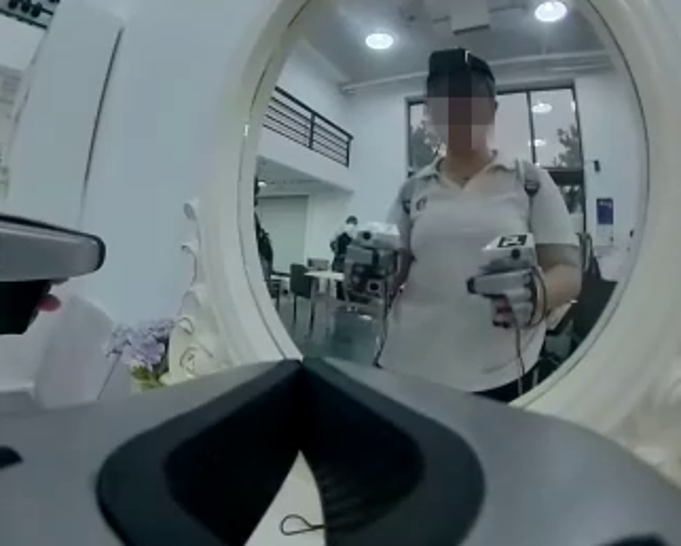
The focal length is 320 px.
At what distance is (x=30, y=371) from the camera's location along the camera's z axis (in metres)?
0.765

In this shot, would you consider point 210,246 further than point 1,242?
Yes

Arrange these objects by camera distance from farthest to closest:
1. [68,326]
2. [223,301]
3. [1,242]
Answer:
[68,326] > [223,301] > [1,242]

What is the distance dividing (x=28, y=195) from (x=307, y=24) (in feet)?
3.243

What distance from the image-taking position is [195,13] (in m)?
0.533

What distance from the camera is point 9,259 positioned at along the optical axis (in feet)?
0.395

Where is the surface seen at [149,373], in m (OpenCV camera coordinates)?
(-0.308, 0.178, 0.474)

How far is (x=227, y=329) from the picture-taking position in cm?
38.6

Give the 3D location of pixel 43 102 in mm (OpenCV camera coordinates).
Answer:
(-945, -504, 657)

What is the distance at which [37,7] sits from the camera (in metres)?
1.567

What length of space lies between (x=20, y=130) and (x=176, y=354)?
0.924m

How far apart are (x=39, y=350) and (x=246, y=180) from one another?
1001 millimetres

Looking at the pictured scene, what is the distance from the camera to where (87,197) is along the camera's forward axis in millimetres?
832

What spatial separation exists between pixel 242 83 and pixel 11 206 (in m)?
0.901

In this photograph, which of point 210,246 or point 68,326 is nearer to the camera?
point 210,246

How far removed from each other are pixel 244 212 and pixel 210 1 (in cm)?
53.8

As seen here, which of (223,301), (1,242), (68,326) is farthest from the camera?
(68,326)

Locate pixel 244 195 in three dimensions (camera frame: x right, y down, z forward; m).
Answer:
(-0.135, -0.107, 0.425)

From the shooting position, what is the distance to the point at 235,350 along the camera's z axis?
378 millimetres

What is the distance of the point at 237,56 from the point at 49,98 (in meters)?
0.868

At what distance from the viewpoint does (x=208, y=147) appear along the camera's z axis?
0.410 metres

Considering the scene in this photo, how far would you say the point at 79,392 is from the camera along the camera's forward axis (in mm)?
608
